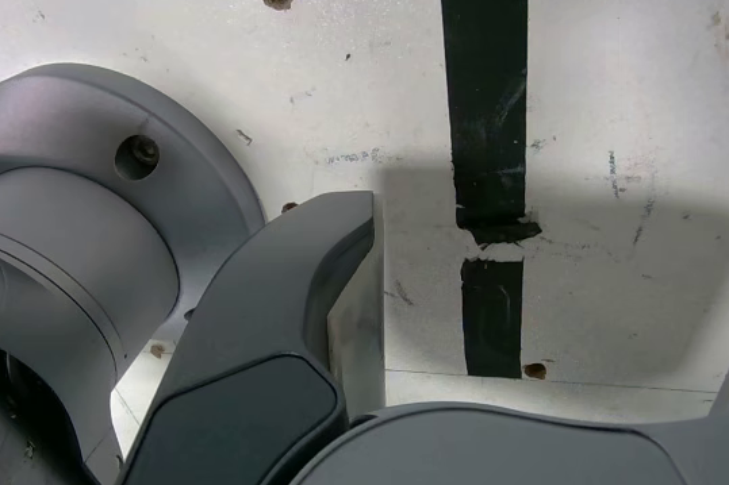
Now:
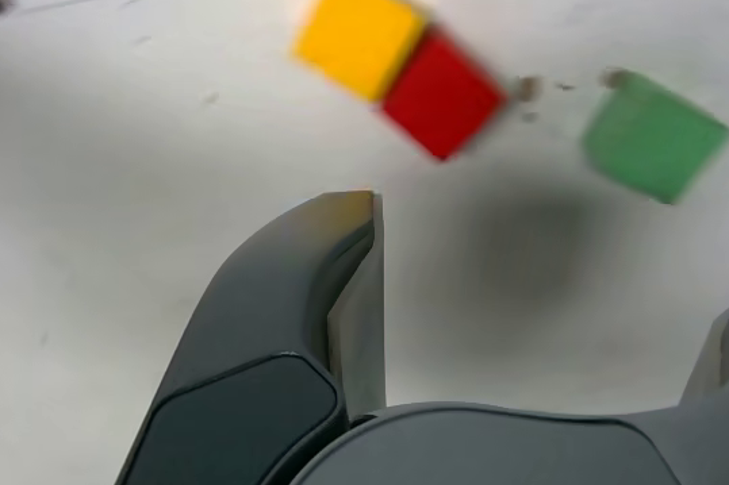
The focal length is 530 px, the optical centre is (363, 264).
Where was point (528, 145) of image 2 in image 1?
out of view
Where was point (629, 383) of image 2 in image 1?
out of view
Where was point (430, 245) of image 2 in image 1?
out of view
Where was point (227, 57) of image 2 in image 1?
out of view
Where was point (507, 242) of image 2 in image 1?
out of view
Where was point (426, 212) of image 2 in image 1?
out of view
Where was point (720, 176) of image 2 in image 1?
out of view
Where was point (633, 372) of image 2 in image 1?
out of view
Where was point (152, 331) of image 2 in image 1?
out of view
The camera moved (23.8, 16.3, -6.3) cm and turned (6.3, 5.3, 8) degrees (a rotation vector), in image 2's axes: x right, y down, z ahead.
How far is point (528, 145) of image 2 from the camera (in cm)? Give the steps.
In image 1: out of view, so can't triangulate
Estimated depth ≈ 26.5 cm
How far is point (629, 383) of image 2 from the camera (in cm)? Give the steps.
In image 1: out of view, so can't triangulate
Estimated depth ≈ 34.3 cm
